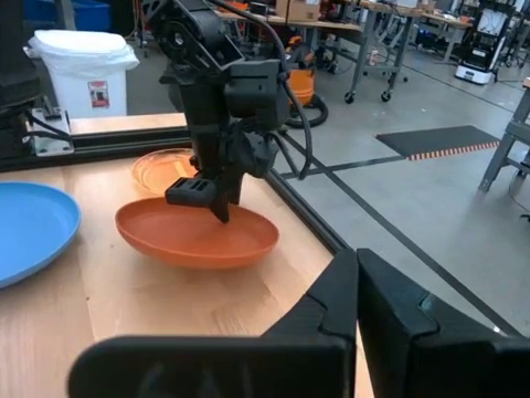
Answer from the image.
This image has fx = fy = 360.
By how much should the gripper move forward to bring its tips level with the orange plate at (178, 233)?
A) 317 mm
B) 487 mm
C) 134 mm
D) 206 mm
A
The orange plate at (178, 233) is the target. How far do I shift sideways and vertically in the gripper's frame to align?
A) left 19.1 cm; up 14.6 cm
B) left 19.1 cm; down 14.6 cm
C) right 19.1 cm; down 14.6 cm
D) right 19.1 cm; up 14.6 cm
B
